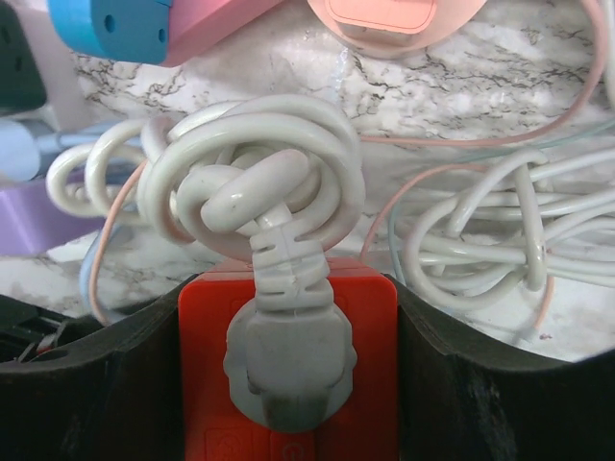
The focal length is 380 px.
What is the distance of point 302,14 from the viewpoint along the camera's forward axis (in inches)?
8.34

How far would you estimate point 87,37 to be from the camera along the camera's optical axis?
13.2 cm

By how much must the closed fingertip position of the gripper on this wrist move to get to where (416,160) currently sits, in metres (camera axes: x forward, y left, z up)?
(0.078, -0.070, 0.063)

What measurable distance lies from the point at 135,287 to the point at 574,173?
1.024 ft

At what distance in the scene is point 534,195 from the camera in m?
0.19

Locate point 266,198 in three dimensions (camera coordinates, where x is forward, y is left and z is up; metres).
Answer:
(0.087, 0.010, 0.008)

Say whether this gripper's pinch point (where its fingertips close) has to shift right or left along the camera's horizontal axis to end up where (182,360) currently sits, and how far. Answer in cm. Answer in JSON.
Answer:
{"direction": "left", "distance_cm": 2.8}

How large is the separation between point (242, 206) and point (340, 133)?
0.114ft

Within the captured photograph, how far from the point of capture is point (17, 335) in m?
0.34

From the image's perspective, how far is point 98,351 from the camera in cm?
7.5

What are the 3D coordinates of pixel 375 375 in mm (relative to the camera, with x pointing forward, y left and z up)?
(100, -17, -38)

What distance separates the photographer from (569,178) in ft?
0.70

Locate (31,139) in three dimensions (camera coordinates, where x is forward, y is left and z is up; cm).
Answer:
(19.9, 14.9, 5.0)

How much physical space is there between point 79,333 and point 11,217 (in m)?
0.12

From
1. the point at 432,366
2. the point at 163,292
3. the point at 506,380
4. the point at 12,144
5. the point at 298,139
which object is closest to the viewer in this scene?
the point at 506,380

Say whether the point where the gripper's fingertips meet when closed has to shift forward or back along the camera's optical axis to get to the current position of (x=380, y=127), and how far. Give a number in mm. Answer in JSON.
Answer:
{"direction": "forward", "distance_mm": 75}

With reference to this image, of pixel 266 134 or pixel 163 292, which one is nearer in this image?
pixel 266 134

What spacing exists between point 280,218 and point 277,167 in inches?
0.48

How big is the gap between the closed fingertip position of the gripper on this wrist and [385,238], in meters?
0.11

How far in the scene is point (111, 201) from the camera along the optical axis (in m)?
0.15

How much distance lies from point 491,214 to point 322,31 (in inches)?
5.72

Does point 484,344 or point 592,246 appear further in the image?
point 592,246

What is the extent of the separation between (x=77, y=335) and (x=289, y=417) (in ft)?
0.75

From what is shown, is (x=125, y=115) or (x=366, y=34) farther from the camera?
(x=125, y=115)

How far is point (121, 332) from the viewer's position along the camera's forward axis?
0.09 meters

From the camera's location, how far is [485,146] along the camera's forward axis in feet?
0.71

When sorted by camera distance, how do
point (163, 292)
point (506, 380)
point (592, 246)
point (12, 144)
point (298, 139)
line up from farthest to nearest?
1. point (163, 292)
2. point (592, 246)
3. point (12, 144)
4. point (298, 139)
5. point (506, 380)
